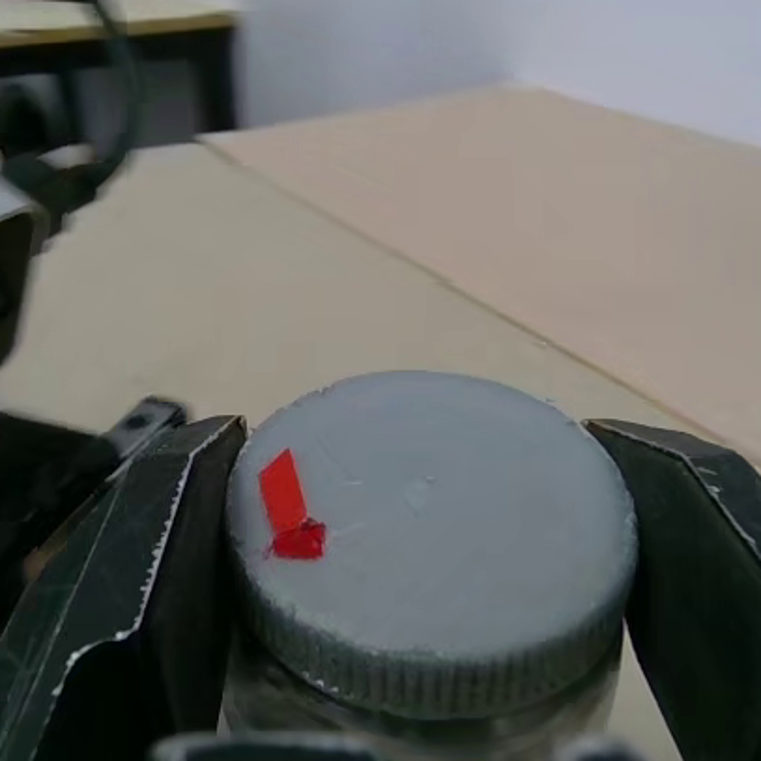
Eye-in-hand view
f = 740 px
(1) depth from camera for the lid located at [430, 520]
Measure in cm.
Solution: 8.0
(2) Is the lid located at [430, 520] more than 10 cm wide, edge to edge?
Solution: no
